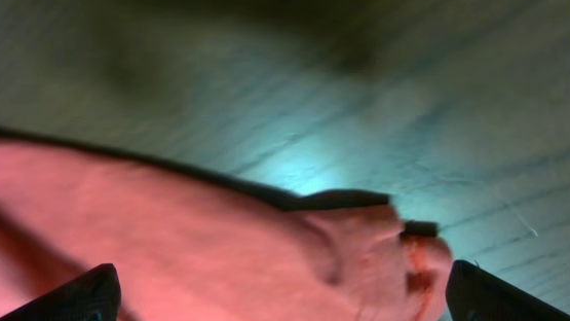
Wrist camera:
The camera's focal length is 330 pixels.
| more remote of pixel column 416, row 5 and pixel column 555, row 204 | pixel column 555, row 204 |
| Euclidean distance pixel column 555, row 204 to pixel column 245, row 197 (millimeters) | 130 |
| range to pixel column 245, row 197 (millimeters) | 146 |
| pixel column 80, row 52 depth from viewpoint (millimeters) | 123 |
| pixel column 195, row 60 distance from viewpoint (millimeters) | 122 |
| estimated depth of pixel column 41, row 151 (millimeters) | 142 |
